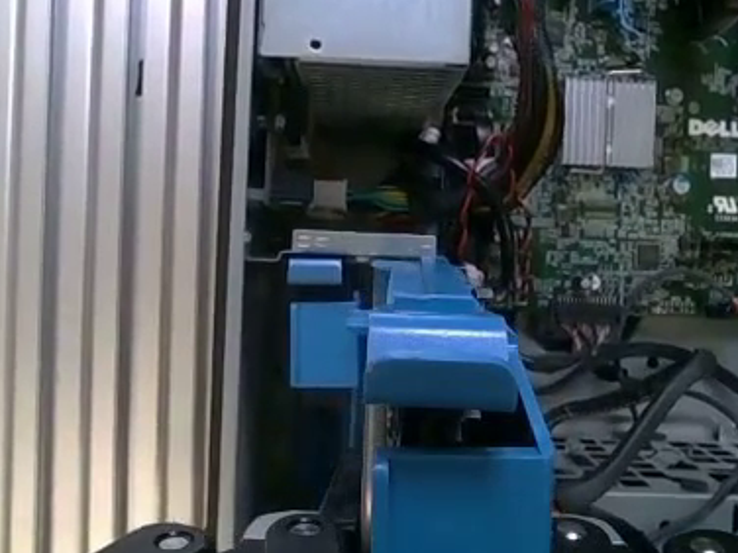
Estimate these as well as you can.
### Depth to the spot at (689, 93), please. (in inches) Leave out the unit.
14.6

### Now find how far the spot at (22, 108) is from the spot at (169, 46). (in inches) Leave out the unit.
3.2

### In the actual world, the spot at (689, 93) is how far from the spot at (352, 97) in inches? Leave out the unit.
7.4

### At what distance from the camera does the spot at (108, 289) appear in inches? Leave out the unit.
15.4

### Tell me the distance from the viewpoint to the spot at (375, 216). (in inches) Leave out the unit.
12.2

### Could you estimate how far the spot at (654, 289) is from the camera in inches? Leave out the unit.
14.8

